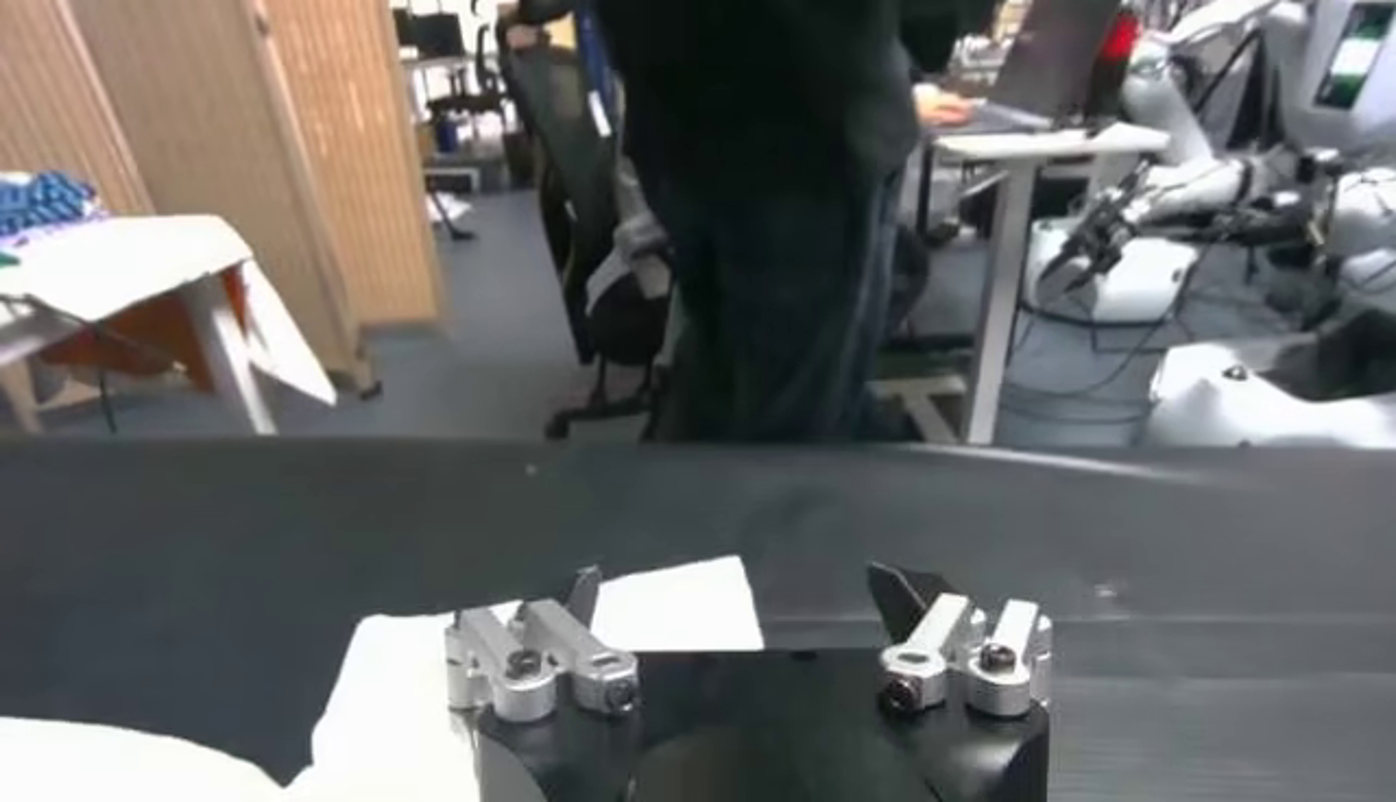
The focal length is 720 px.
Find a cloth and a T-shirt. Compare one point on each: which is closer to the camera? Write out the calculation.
Cloth: pixel (781, 260), depth ≈ 77.3 cm
T-shirt: pixel (768, 81), depth ≈ 68.3 cm
Depths: 68.3 < 77.3
Answer: T-shirt
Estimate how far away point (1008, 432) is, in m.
1.86
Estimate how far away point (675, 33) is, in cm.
70.6
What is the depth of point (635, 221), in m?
1.46
